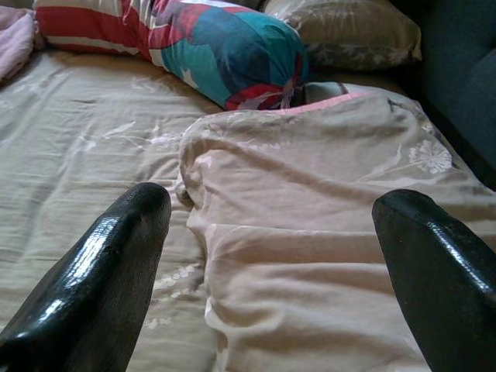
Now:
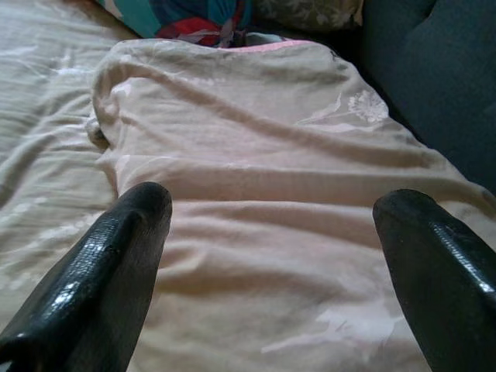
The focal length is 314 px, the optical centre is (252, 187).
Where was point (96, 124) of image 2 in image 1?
[183, 187]
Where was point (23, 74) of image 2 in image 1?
[127, 146]
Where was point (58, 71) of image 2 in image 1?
[151, 141]
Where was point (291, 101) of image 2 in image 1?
[352, 158]
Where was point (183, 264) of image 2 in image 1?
[265, 323]
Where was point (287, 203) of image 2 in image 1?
[353, 264]
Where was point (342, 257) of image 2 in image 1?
hidden
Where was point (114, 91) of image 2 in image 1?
[197, 162]
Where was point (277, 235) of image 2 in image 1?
[345, 296]
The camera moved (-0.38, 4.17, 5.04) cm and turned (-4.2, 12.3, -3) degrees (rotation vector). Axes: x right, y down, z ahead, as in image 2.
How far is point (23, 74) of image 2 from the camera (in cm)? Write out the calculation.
Same point in image 1: (127, 146)
Lens distortion: too large to triangulate
Depth ≈ 48.8 cm
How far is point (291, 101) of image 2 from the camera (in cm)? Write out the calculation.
Same point in image 1: (352, 158)
Lens distortion: small
Without the rotation = (352, 158) rotated by (4.2, -12.3, 3) degrees = (284, 140)
Shift in y = 140 - 101 = 39 px
Pixels from centre = 140 - 187 = -47 px
Depth = (focal length × move down - pixels from centre × move ahead) / shift = (314 × 4.17 - (-47) × 5.04) / 39 = (1309.38 - (-236.88)) / 39 = 1546.26 / 39 = 39.6 cm
